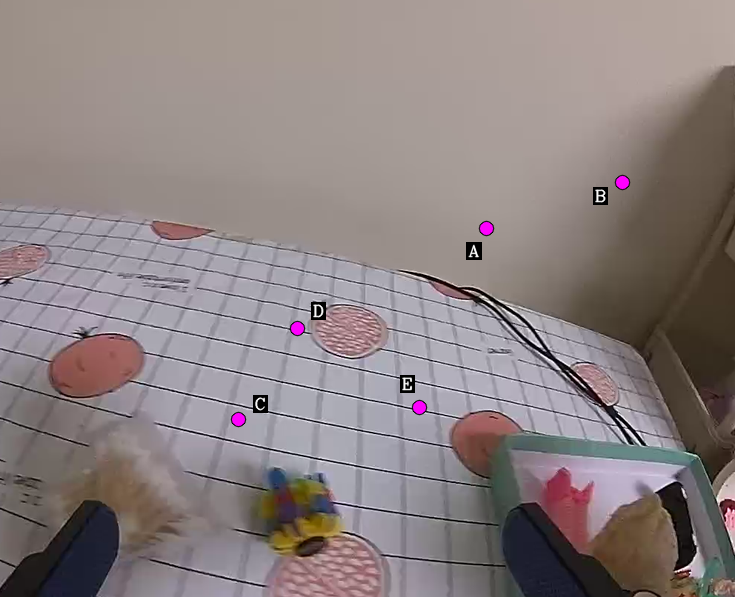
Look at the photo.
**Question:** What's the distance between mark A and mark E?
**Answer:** 27.7 cm

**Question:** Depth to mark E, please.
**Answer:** 32.6 cm

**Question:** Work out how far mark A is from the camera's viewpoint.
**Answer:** 52.5 cm

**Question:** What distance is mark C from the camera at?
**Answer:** 27.3 cm

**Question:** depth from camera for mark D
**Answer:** 36.1 cm

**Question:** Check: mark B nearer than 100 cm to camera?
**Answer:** yes

